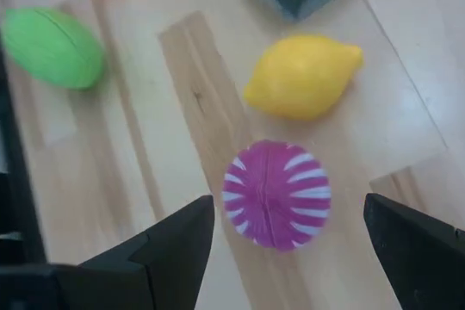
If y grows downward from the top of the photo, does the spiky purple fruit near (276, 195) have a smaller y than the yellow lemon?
no
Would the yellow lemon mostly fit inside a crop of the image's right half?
yes
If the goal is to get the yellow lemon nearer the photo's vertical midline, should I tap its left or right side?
right
